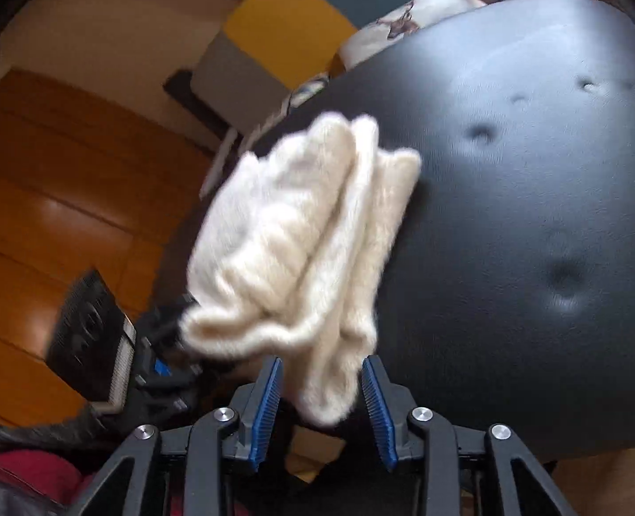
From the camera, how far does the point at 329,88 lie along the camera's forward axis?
0.647m

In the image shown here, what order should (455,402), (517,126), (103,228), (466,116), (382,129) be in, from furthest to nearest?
(103,228) → (382,129) → (466,116) → (517,126) → (455,402)

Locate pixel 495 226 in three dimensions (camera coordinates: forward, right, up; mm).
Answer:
(199, 153, 31)

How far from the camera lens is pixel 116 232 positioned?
56.63 inches

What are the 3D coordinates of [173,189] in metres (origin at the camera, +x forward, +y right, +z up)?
(1.817, -1.085, 0.547)

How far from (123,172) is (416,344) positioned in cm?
212.2

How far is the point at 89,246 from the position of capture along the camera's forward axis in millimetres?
1279

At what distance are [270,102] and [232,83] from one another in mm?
262

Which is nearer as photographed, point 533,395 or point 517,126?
point 533,395

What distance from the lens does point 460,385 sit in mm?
167

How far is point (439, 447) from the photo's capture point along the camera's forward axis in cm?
5.5

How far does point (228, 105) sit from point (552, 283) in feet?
5.783

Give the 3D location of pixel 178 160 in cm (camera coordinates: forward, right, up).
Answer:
(189.1, -110.9, 81.2)

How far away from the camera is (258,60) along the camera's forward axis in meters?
1.160

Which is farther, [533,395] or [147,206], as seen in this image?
[147,206]

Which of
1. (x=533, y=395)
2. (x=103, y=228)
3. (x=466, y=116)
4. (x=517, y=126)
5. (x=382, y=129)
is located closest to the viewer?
(x=533, y=395)

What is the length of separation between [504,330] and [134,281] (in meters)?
1.855

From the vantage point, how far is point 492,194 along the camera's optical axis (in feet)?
0.694

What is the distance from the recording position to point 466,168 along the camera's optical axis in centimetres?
24.2

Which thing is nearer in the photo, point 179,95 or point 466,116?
point 466,116

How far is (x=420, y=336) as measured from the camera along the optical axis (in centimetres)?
21.3

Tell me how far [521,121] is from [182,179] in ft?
7.089

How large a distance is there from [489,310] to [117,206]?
2018mm
